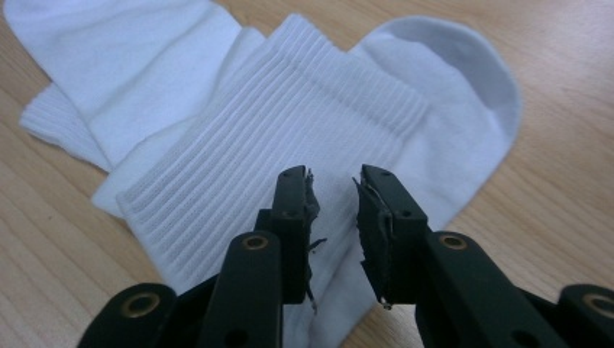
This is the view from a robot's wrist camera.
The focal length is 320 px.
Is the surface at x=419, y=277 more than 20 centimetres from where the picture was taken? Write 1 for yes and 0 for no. 0
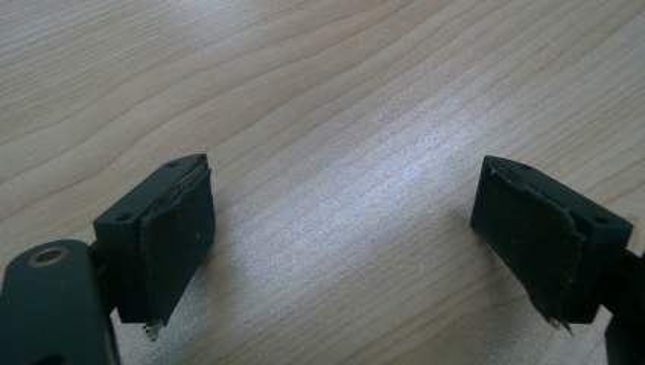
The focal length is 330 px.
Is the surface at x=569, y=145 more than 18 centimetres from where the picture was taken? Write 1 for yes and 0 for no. 0
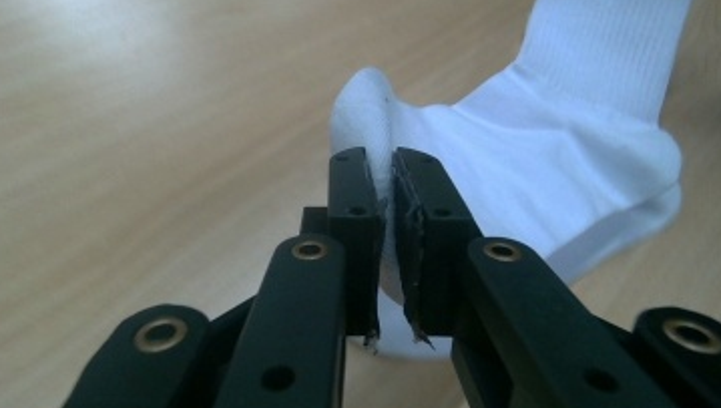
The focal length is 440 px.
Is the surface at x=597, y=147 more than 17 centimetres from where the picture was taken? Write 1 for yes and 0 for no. 1
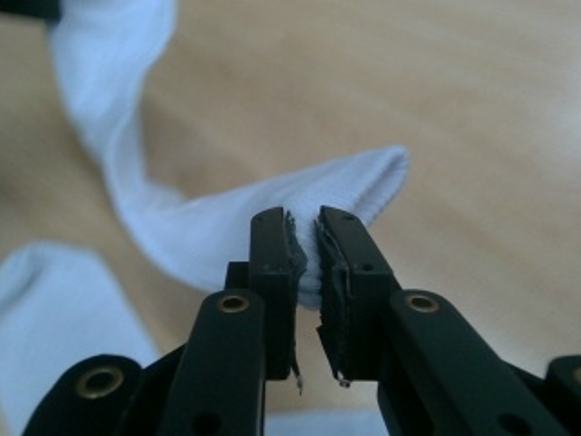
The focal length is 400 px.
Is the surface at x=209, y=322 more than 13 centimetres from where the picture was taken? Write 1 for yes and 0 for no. 0
